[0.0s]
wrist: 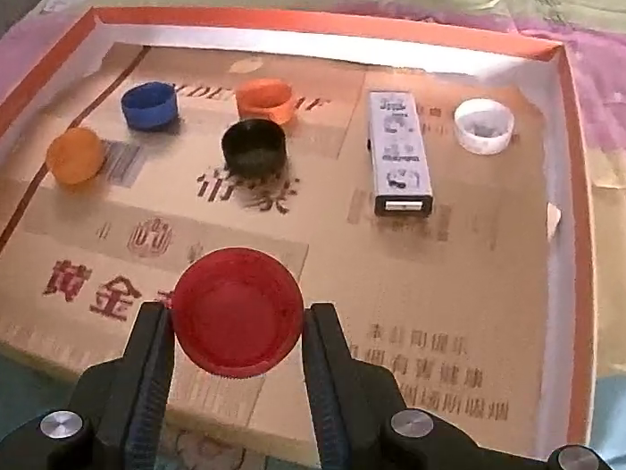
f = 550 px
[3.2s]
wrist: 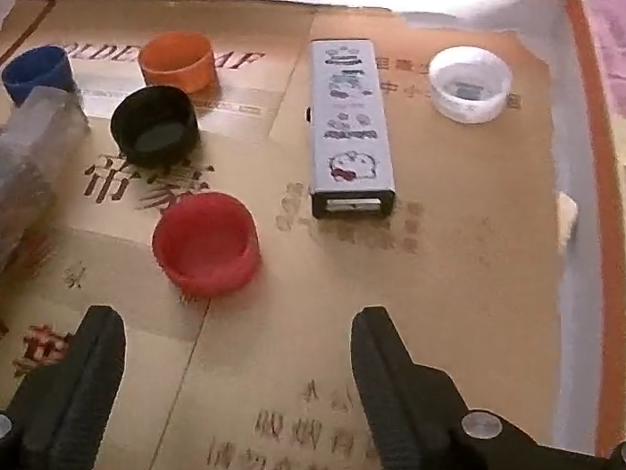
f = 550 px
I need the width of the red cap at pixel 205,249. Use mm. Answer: 30 mm
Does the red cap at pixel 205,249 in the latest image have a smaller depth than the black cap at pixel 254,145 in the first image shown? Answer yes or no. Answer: yes
